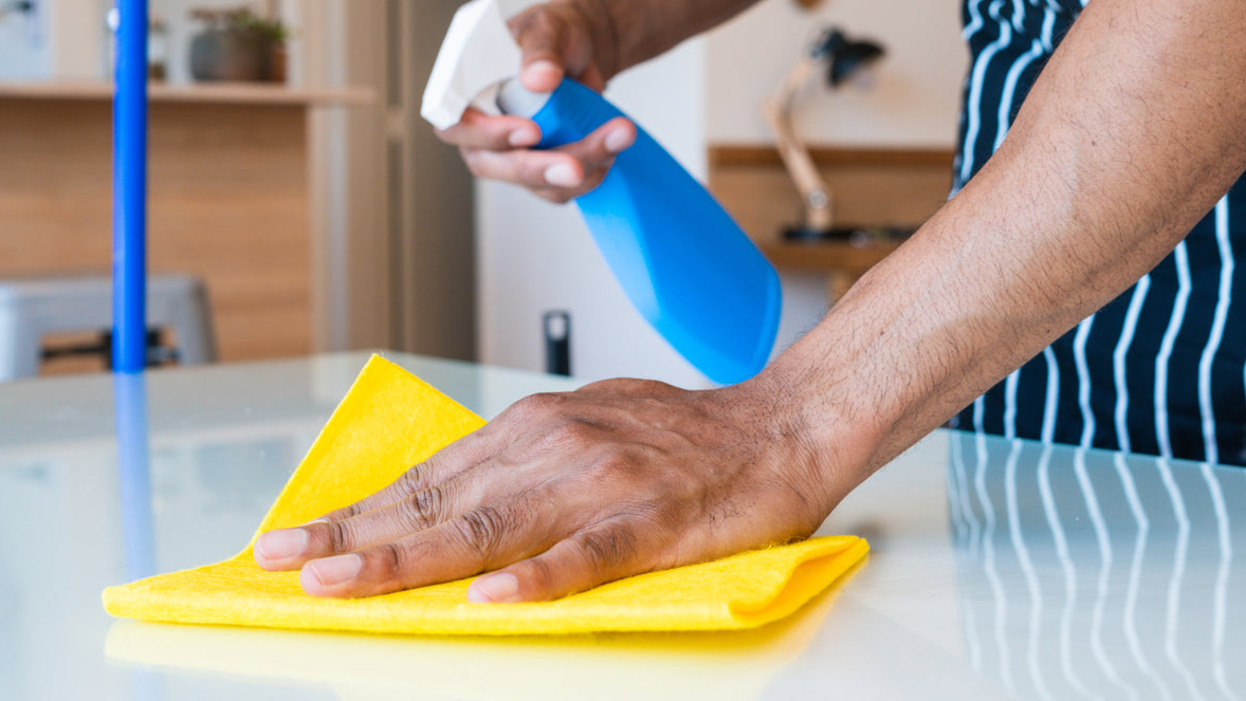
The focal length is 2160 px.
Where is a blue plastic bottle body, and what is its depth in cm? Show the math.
Location: (673, 248)
Opposite edges: (559, 88), (761, 370)
Apparent size = sqrt((761 - 559)^2 + (370 - 88)^2) = 347 px
True size ≈ 15.9 cm
Depth = focal length * true size / apparent size = 2160 * 15.9 / 347 = 99.0 cm
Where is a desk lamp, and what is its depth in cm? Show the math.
Location: (792, 145)
Opposite edges: (799, 239), (830, 28)
Apparent size = sqrt((830 - 799)^2 + (239 - 28)^2) = 213 px
True size ≈ 37.5 cm
Depth = focal length * true size / apparent size = 2160 * 37.5 / 213 = 380.3 cm
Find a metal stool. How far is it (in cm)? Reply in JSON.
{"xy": [56, 306], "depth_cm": 275.8}
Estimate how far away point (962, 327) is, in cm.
79.8
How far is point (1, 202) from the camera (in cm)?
338.4
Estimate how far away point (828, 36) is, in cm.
377.5
